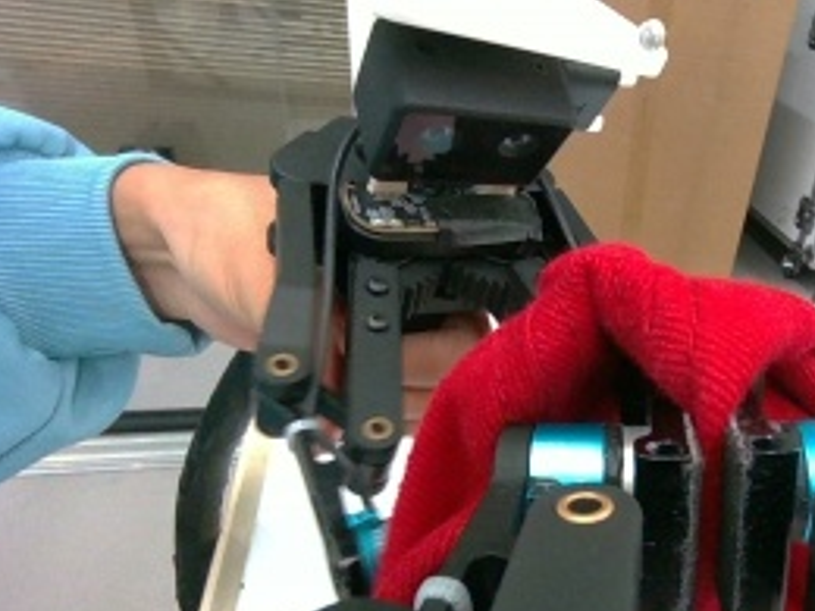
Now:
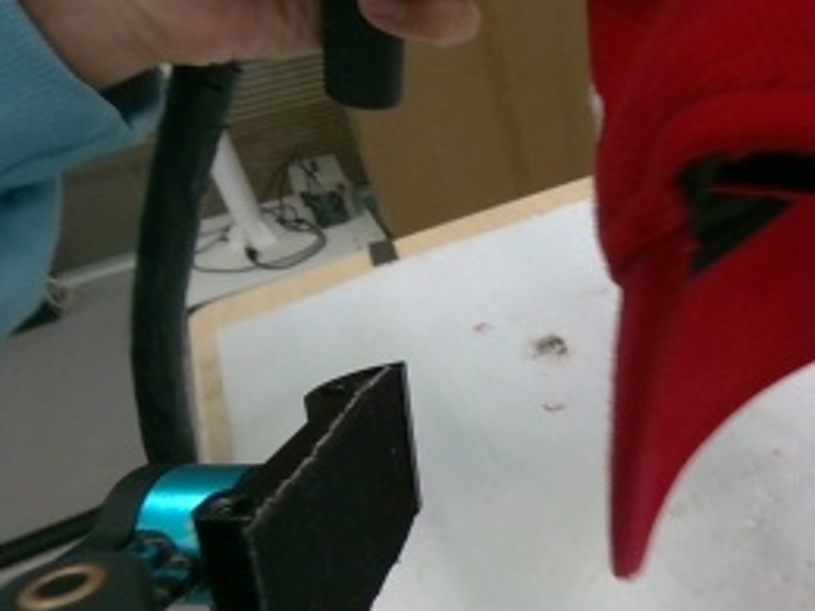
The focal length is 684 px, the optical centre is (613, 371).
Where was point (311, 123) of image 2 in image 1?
hidden
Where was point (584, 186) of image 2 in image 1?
hidden
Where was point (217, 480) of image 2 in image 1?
on the gripper
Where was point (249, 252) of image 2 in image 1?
hidden
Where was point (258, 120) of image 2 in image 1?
hidden
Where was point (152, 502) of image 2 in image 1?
on the gripper
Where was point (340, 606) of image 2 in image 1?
on the gripper
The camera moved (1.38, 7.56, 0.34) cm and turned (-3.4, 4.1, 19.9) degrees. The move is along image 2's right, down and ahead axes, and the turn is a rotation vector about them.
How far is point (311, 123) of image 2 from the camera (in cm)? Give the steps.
In image 1: hidden, so can't triangulate
Depth ≈ 212.0 cm
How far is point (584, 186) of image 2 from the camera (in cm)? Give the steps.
In image 1: hidden, so can't triangulate
Depth ≈ 61.2 cm
